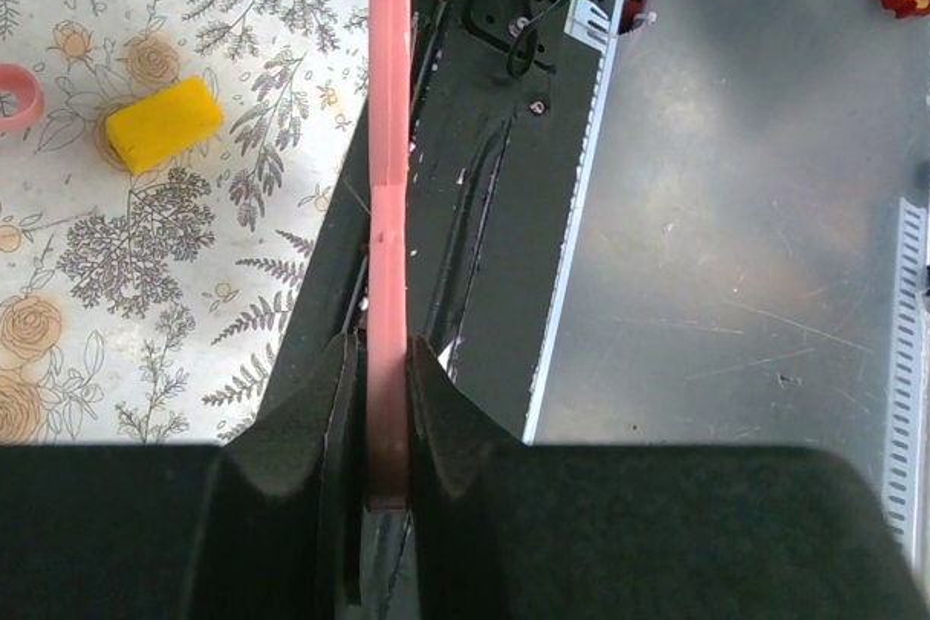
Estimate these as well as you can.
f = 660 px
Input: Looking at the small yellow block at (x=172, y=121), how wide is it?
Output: 3 cm.
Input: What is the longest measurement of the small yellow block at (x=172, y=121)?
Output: 5 cm.
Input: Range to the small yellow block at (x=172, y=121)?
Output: 32 cm.
